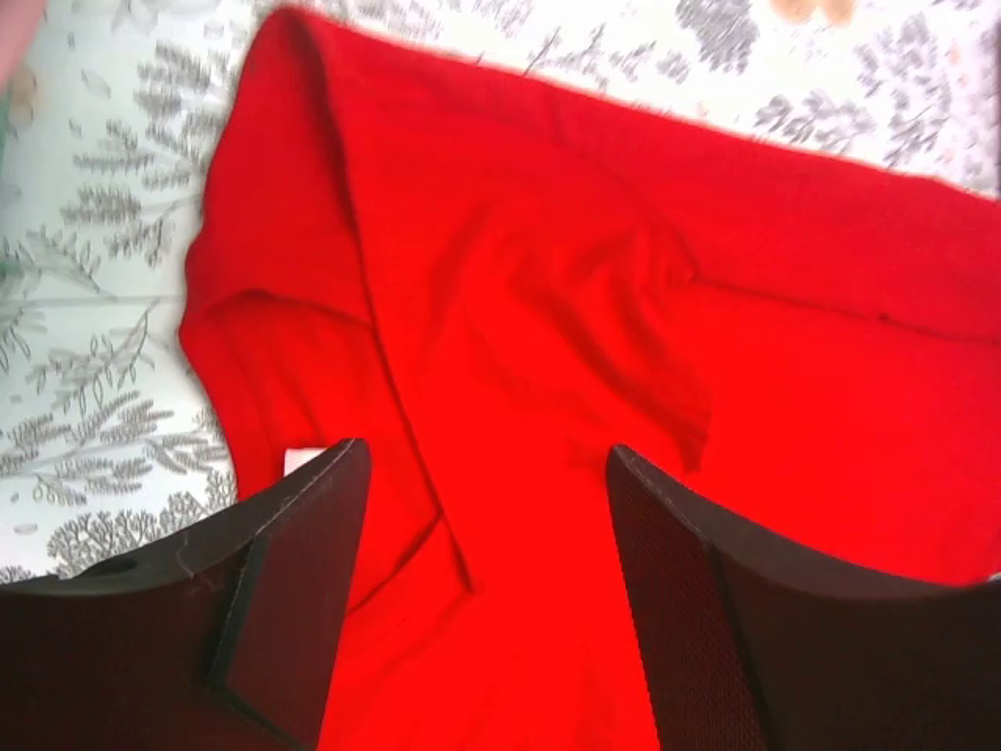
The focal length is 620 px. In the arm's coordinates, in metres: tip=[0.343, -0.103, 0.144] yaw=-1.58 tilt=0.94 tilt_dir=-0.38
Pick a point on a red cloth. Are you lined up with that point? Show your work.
Red cloth: at (491, 274)
Going straight down, the gripper lands at: (358, 416)
Error right in the image ≈ 0.058 m
Error up in the image ≈ 0.063 m
Image right, in the arm's axes = (cos(yaw), sin(yaw)) = (cos(-1.58), sin(-1.58)) = (-0.009, -1.000)
Image up, in the arm's axes = (-sin(yaw), cos(yaw)) = (1.000, -0.009)
Move = error right · image right + error up · image up = 0.058 · (-0.009, -1.000) + 0.063 · (1.000, -0.009) = (0.062, -0.059) m
Goal = tip + move = (0.343, -0.103) + (0.062, -0.059) = (0.405, -0.162) m
Length of the move = √(0.062² + (-0.059)²) = 0.086 m
Lined up (within 0.02 m)? 0.086 ≥ 0.02, so no
